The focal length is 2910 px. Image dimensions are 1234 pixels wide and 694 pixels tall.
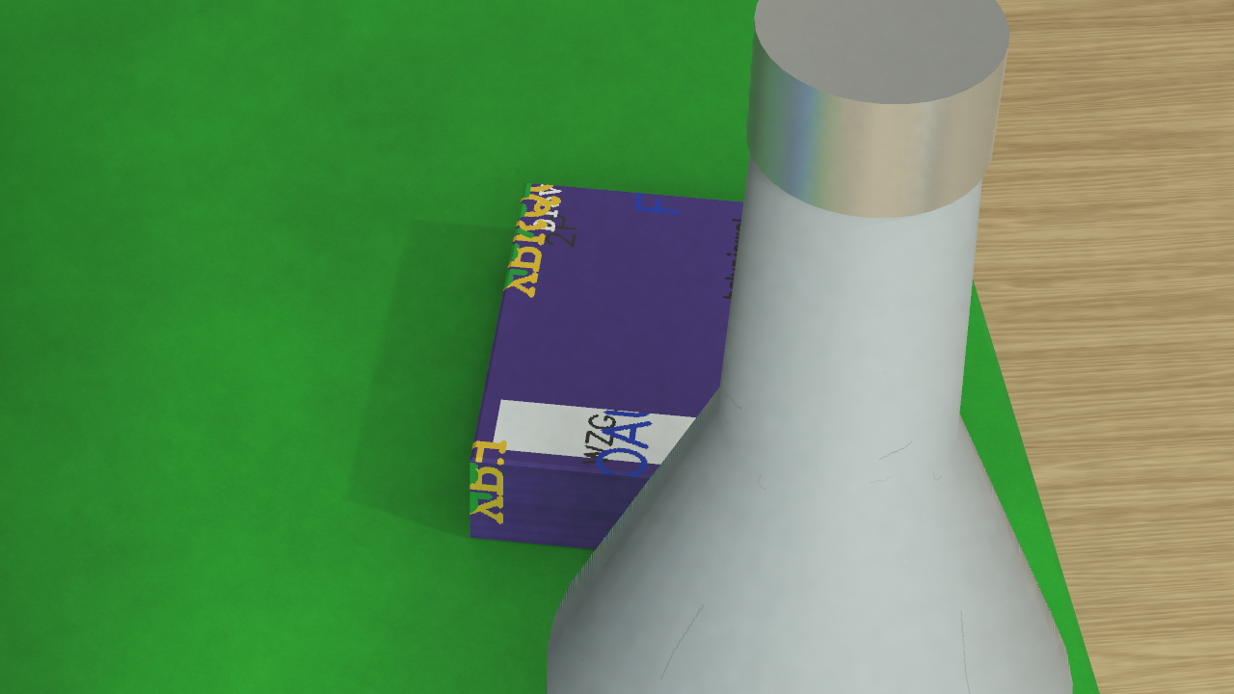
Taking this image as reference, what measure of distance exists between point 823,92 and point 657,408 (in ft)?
1.171

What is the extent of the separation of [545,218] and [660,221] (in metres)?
0.029

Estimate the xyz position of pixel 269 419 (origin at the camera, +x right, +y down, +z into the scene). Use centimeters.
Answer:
(-8.6, 1.8, 71.8)

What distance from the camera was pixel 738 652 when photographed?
38.4cm

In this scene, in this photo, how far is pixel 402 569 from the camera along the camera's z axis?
0.683 metres

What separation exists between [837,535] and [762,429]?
0.017 meters

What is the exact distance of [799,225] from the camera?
1.141 ft

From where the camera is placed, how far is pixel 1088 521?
186.7 centimetres

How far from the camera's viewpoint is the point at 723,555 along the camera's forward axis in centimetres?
38.2

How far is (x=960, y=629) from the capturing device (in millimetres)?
387

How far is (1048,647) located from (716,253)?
1.071 feet

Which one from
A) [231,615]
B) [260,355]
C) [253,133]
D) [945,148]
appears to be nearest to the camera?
[945,148]

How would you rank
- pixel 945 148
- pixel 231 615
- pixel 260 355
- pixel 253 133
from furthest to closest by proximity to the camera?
1. pixel 253 133
2. pixel 260 355
3. pixel 231 615
4. pixel 945 148

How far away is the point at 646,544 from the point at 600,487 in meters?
0.278

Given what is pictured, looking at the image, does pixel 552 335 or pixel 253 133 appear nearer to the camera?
pixel 552 335

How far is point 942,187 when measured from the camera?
1.121 ft

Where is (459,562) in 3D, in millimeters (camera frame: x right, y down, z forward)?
(-37, 51, 685)

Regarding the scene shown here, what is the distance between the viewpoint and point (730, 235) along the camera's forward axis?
0.732 metres

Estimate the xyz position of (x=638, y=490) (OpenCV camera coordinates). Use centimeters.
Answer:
(0.5, 3.3, 67.3)

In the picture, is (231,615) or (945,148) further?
(231,615)

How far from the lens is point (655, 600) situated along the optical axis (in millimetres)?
392

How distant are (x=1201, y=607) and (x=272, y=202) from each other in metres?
1.151
